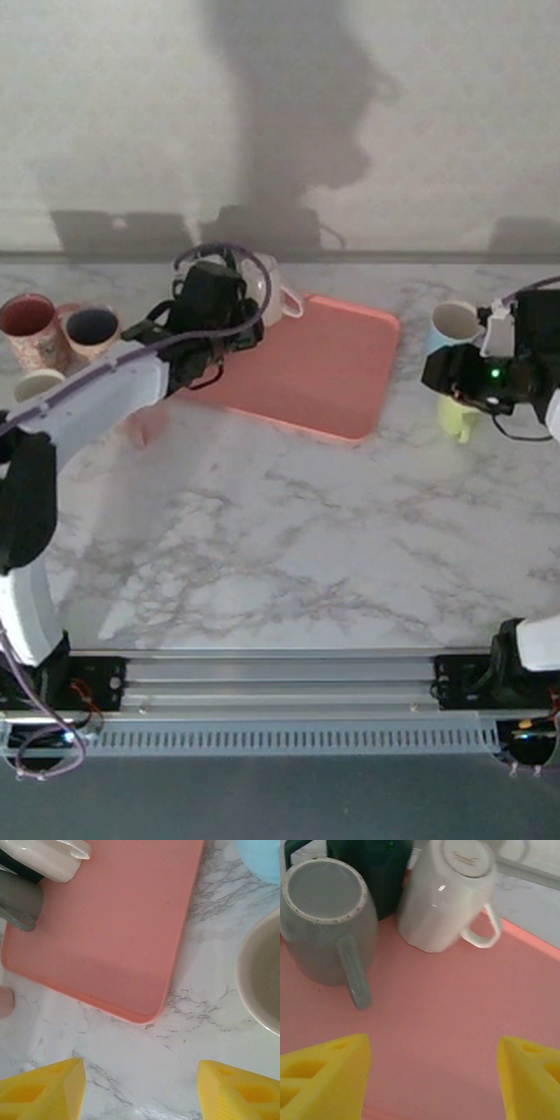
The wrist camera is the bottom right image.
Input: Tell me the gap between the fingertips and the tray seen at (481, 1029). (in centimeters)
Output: 19.0 cm from the fingertips.
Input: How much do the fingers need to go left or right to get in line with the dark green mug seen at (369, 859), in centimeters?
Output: Around 5.5 cm left.
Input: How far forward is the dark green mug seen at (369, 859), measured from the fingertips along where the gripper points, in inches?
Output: About 5.7 in along the axis.
